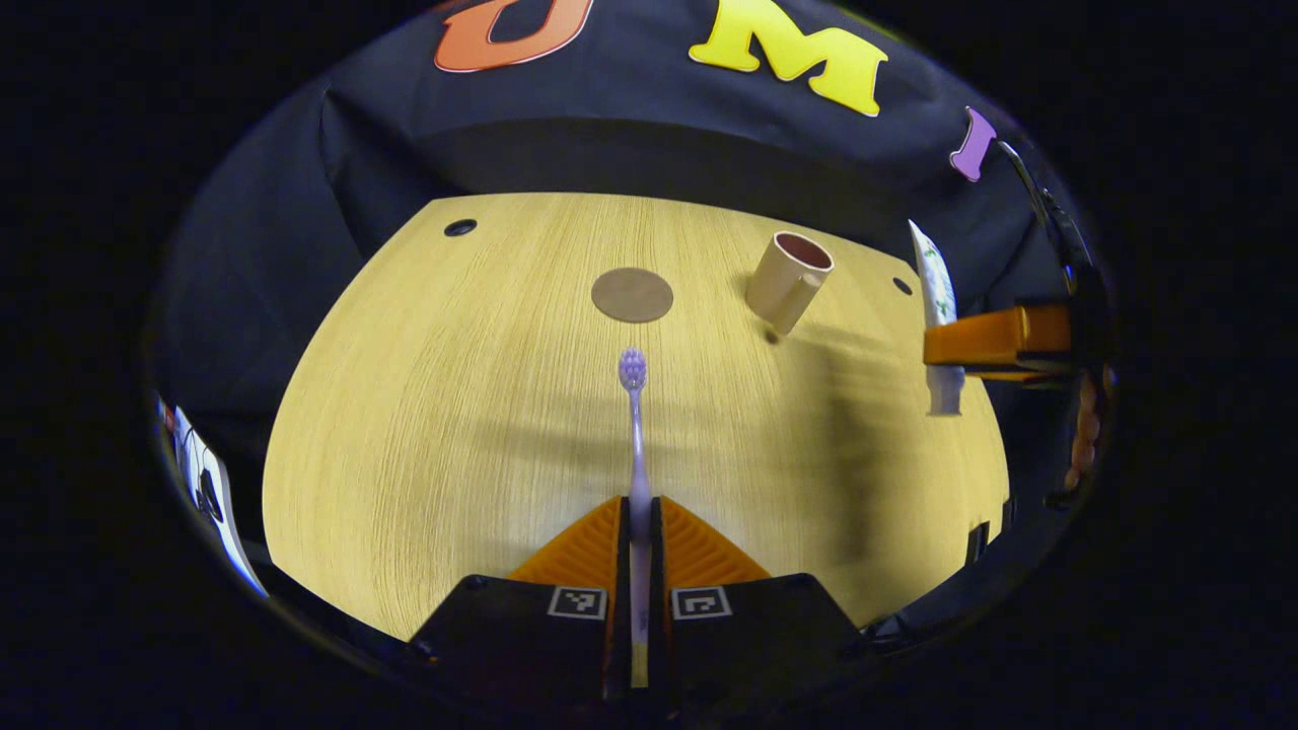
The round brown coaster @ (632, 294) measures 9 centimeters across.
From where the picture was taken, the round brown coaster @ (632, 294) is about 35 centimeters away.
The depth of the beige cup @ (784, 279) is 30 centimeters.
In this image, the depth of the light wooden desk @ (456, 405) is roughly 25 centimeters.
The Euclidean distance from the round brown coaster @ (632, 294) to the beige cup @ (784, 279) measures 16 centimeters.
